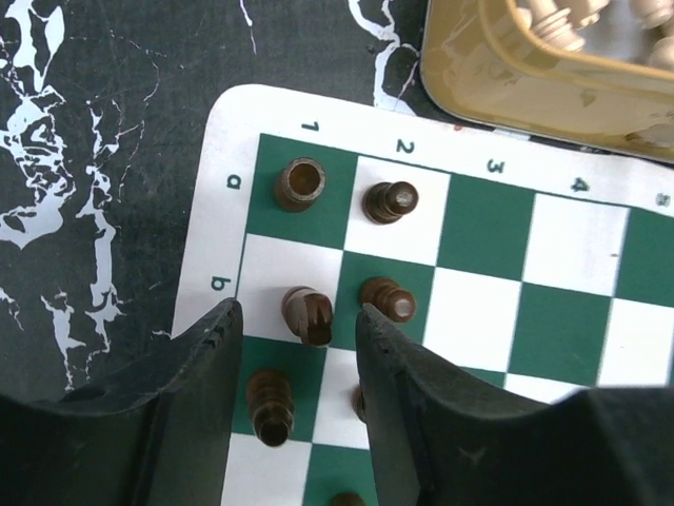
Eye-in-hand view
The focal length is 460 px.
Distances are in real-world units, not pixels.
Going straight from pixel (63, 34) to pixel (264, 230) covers 0.099 m.
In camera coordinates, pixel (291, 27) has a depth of 0.169 m.
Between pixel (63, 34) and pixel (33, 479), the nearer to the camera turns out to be pixel (33, 479).
